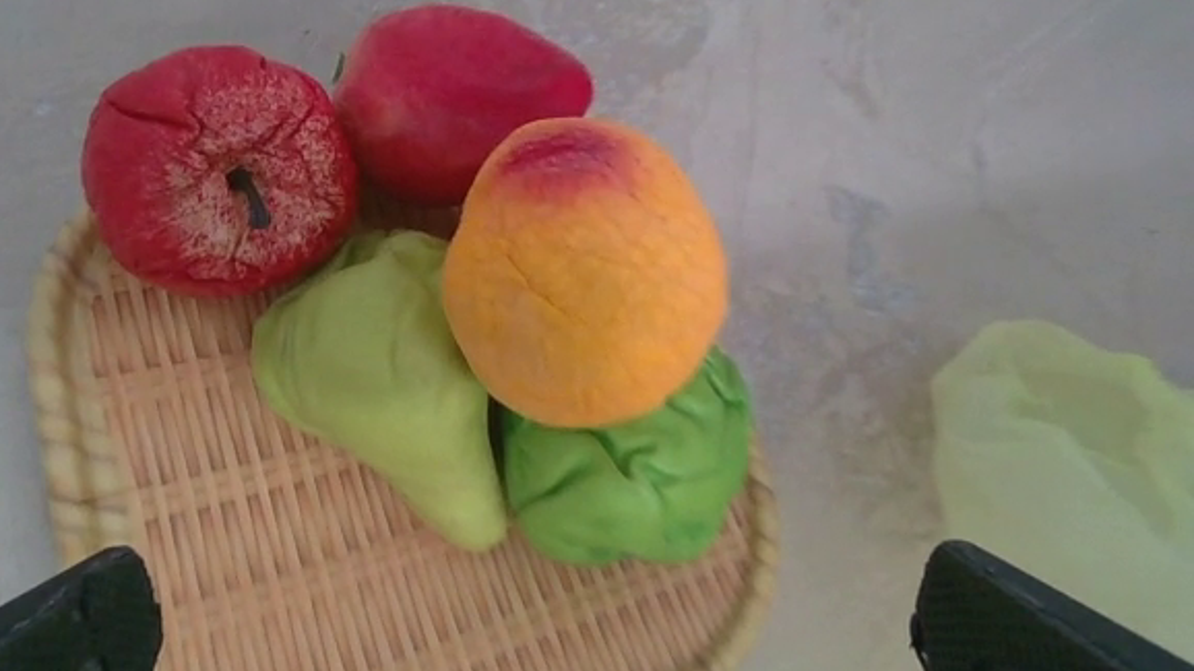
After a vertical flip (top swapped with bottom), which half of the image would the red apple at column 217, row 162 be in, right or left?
Left.
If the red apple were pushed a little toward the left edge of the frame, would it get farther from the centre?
Yes.
